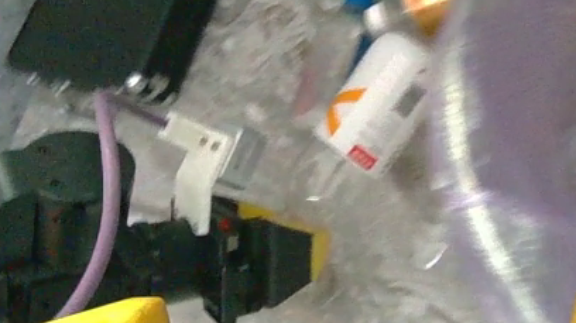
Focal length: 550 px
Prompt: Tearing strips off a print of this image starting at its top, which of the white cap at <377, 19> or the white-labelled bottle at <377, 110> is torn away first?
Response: the white cap

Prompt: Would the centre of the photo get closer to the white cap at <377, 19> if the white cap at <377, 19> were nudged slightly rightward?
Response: no

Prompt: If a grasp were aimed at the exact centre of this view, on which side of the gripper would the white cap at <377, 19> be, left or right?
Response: right

